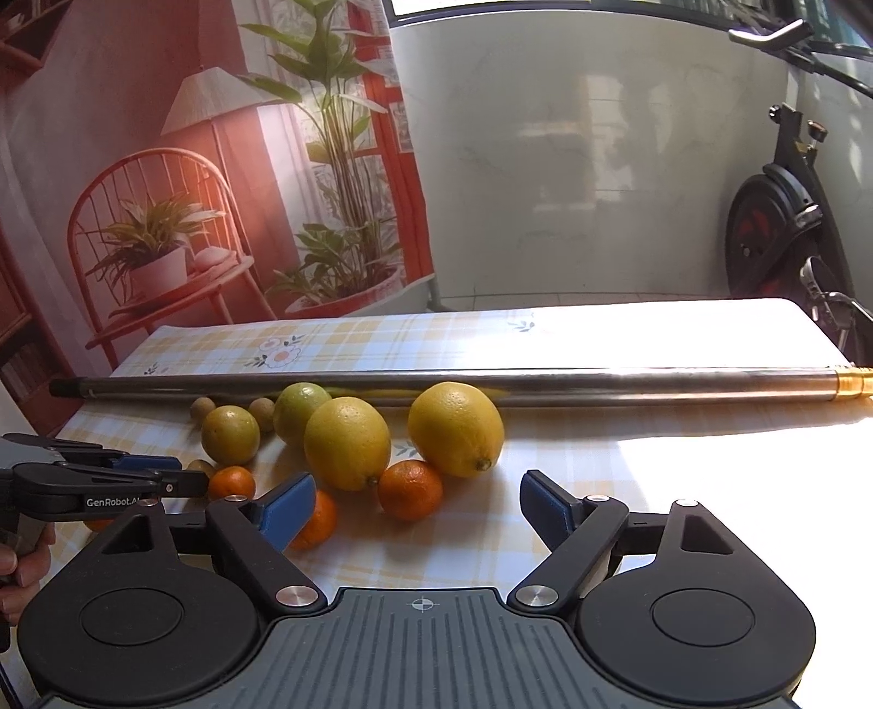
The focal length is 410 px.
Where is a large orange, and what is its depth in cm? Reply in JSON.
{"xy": [410, 486], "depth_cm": 21.8}
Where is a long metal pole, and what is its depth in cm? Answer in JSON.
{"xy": [510, 387], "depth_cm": 27.6}
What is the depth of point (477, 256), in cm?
132.5
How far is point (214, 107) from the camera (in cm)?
65.0
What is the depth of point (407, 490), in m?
0.22
